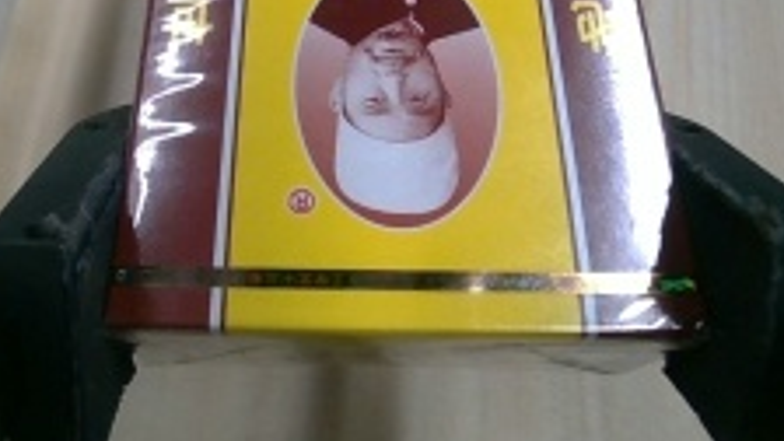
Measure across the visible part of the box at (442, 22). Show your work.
Real size: about 6.0 cm
Opposite edges: (148, 22), (638, 22)
Apparent size = 638 - 148 = 490 px
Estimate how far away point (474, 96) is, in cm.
8.7
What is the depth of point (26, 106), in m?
0.18
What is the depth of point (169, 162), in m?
0.08
